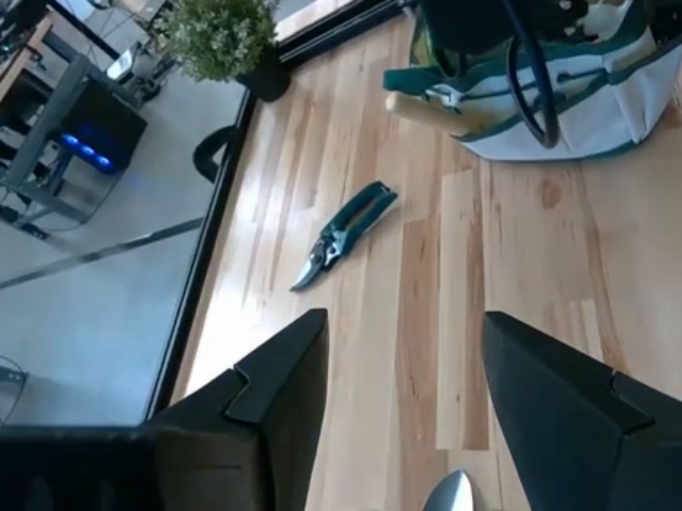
Which gripper side, left or right, should face away from the metal blade at 458,491 for a sideways push, as the camera sees it? Return JSON.
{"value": "left"}
Poking the metal blade at 458,491 so it moves away from the image's vertical centre line: right or left side? Return JSON.
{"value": "left"}
Does dragging the bag at 612,73 rightward take it away from the middle of the image? Return JSON.
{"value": "yes"}
